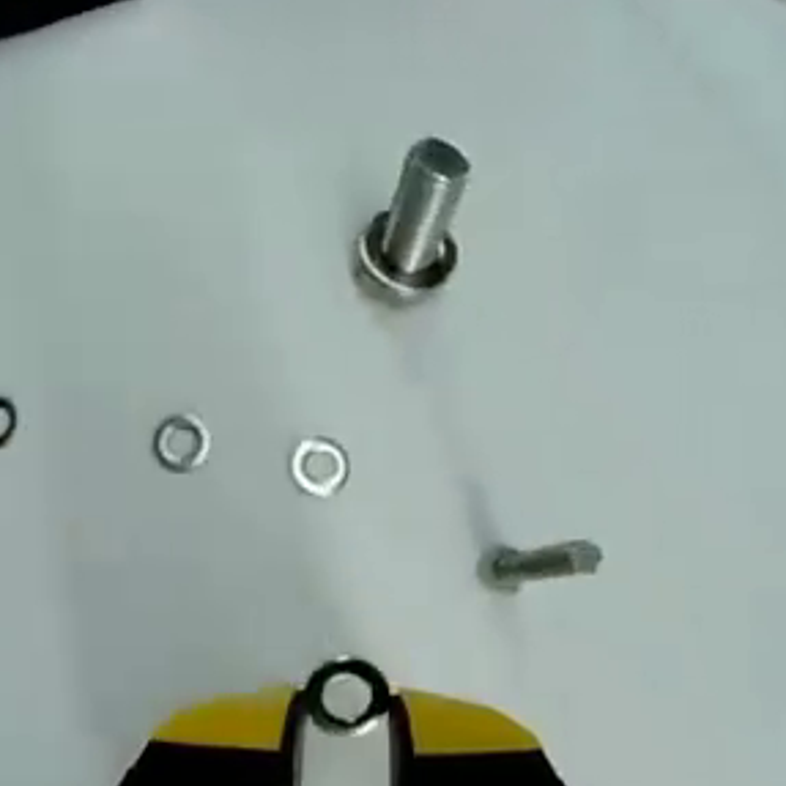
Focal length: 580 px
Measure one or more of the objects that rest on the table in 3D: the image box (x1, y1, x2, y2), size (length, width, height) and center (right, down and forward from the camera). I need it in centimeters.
small silver bolt: [378, 137, 471, 277], [1.9, 1.7, 6.8], [0.8, -5.3, 18.9] cm
large silver bolt: [479, 540, 603, 592], [1.2, 0.9, 6.3], [4.1, 4.8, 16.0] cm
large silver bolt: [356, 137, 471, 304], [3.3, 2.6, 6.8], [0.7, -5.2, 18.8] cm

